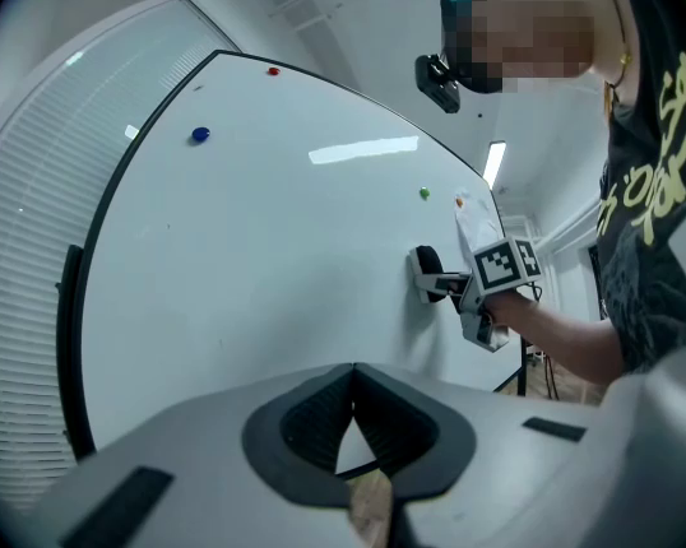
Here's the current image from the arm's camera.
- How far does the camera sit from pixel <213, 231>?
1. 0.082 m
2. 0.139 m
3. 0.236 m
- 3
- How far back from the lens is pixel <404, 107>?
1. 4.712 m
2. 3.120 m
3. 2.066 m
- 3
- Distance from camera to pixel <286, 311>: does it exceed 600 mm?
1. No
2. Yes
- 1
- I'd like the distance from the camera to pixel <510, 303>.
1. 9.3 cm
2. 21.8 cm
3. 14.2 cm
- 2
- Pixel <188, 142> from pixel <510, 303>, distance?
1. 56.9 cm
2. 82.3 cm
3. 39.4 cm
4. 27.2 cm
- 1
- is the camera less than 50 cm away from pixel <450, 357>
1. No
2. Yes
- 2
